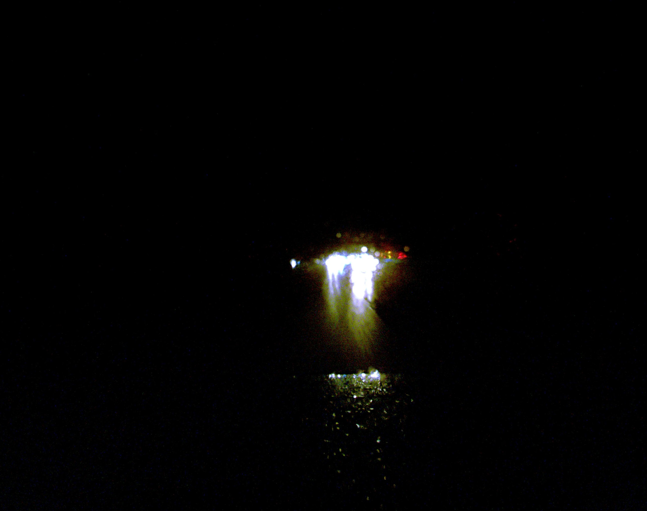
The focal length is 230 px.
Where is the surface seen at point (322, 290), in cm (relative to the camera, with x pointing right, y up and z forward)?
(-13, -160, 1135)

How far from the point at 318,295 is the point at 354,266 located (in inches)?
652

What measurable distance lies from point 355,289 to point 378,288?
1390mm

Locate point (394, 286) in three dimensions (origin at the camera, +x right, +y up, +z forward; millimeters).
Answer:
(3608, -1495, 11856)

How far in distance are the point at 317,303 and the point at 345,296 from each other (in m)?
1.67

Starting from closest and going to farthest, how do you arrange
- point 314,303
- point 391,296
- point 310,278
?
point 314,303 < point 391,296 < point 310,278

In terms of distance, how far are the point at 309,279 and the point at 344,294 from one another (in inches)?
274

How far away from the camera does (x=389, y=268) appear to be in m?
27.3

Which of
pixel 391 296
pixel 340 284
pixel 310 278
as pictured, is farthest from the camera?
pixel 310 278

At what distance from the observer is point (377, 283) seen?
529 inches

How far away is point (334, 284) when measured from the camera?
13425 mm

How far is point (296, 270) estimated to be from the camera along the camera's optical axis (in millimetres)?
27133

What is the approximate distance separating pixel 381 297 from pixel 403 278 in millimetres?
7726

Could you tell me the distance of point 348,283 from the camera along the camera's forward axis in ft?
44.7

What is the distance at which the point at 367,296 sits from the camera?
910 centimetres

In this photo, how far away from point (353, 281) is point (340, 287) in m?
2.75

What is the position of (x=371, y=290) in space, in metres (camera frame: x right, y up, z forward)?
(2.17, -1.53, 10.70)

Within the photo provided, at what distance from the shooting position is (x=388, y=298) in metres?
8.80

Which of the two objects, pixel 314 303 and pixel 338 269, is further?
pixel 338 269

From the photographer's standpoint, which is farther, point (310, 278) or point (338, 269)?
point (338, 269)

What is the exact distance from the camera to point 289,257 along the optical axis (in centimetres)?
3280

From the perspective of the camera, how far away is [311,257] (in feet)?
171

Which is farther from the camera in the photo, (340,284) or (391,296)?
(340,284)
